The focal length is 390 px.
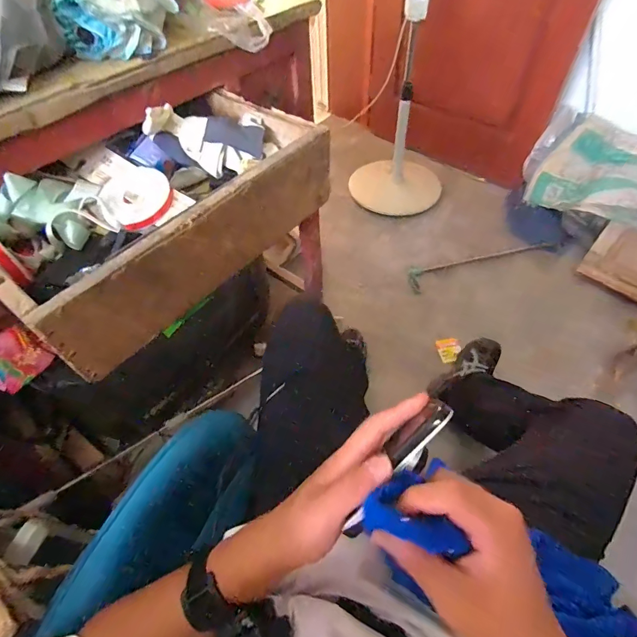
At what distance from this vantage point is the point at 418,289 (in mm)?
1298

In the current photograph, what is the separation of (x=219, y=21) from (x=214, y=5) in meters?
0.06

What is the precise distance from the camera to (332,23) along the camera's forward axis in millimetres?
1746

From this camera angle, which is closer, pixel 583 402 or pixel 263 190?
pixel 263 190

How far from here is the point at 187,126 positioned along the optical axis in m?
0.53

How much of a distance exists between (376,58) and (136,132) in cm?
151.2

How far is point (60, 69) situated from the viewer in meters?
0.47

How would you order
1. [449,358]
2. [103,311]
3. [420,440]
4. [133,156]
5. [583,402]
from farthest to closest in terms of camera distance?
[449,358] > [583,402] > [133,156] > [103,311] > [420,440]

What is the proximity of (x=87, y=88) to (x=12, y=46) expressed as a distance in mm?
73

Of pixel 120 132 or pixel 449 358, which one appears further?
pixel 449 358

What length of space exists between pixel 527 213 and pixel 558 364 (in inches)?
24.25

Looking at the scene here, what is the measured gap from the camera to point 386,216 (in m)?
1.55

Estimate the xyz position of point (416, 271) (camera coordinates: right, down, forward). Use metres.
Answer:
(0.344, -0.166, 1.363)

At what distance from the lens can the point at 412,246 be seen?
145.5cm

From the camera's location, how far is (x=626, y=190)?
1.20 m

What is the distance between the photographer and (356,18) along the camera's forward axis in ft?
5.43

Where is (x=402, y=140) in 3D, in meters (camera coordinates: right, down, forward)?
(0.323, -0.686, 1.496)

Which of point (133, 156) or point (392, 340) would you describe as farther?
point (392, 340)

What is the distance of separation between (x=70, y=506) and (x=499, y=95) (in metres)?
1.78

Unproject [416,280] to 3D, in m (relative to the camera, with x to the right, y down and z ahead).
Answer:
(0.336, -0.129, 1.324)

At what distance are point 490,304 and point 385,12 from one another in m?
1.21

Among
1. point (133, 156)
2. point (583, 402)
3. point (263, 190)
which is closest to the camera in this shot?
point (263, 190)

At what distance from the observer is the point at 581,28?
1.18 metres
